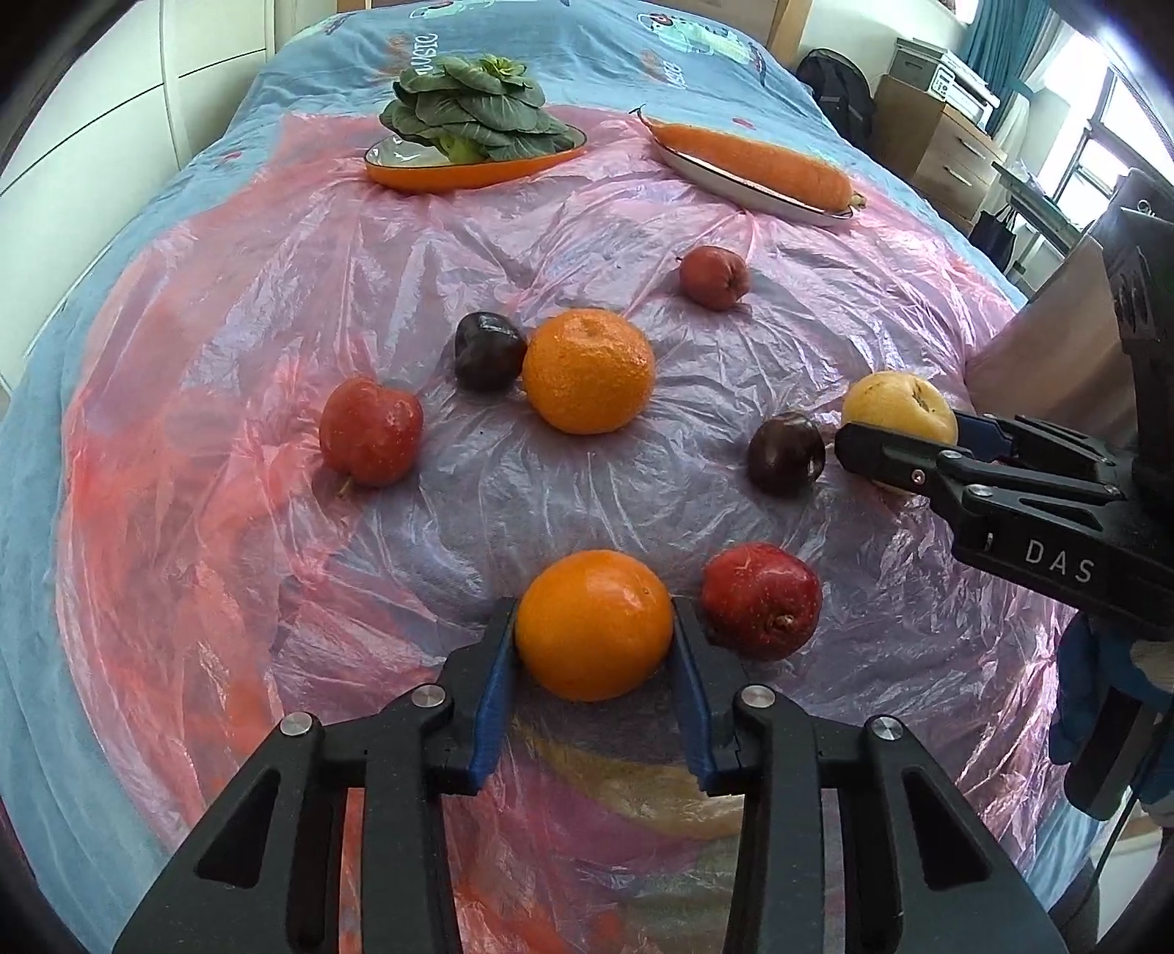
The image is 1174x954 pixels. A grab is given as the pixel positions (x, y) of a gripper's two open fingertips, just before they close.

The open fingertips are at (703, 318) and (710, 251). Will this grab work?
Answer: Yes

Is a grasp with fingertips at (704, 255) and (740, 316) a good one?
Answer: Yes

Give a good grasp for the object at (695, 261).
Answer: [[632, 272], [784, 300]]

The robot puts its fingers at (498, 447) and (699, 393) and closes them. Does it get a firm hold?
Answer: No

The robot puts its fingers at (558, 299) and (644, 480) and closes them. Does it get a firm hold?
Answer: Yes

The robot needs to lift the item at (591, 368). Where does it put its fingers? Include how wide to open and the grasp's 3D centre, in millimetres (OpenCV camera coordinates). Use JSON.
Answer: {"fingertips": [[482, 396], [677, 357]], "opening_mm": 73, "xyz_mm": [-1, -42, 151]}

